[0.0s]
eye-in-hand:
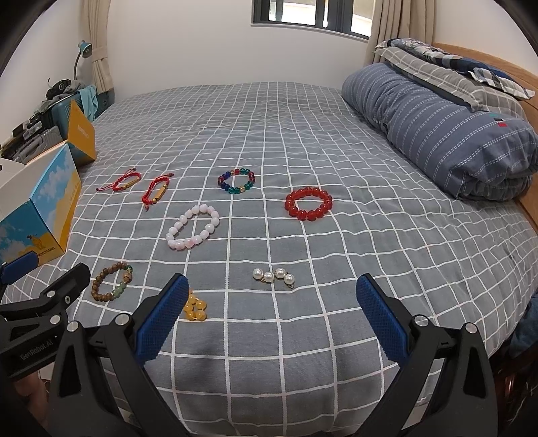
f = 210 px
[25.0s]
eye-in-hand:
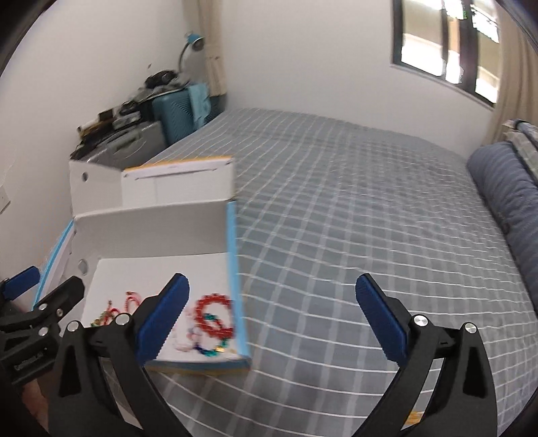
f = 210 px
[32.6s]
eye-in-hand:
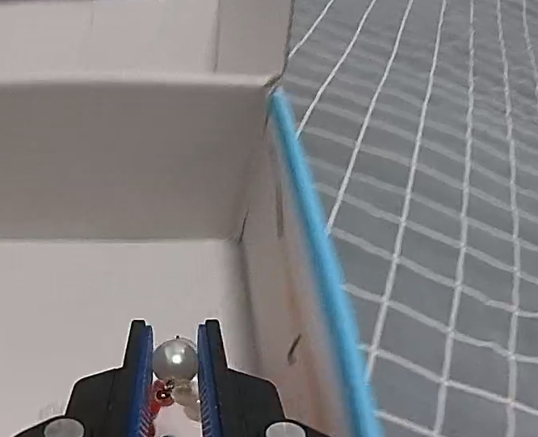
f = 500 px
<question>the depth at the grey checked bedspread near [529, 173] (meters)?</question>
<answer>0.440 m</answer>
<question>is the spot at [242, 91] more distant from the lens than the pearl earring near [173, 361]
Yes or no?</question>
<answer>yes</answer>
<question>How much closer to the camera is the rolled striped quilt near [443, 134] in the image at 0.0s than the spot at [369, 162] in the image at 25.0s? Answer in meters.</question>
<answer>0.413 m</answer>
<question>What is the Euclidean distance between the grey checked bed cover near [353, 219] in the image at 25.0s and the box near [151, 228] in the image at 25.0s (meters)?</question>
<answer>0.438 m</answer>
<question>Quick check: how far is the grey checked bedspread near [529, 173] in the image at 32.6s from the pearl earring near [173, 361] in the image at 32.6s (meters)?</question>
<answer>0.436 m</answer>
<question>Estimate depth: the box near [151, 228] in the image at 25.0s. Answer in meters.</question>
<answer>0.318 m</answer>
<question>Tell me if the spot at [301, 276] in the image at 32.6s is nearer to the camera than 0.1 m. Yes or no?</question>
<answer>no</answer>
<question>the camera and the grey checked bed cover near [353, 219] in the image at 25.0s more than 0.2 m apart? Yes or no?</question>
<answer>yes</answer>
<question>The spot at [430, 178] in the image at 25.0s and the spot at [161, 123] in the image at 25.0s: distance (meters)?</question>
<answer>1.257 m</answer>
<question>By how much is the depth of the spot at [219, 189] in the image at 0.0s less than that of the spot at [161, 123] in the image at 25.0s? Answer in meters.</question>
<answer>0.506 m</answer>
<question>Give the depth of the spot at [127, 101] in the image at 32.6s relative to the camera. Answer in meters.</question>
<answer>0.224 m</answer>
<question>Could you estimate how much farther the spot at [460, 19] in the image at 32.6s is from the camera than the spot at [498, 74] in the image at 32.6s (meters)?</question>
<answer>0.091 m</answer>
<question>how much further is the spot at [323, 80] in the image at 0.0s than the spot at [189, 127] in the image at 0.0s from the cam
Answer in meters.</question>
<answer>0.399 m</answer>
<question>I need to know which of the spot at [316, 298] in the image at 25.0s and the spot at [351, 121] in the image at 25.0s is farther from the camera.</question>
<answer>the spot at [351, 121] in the image at 25.0s</answer>
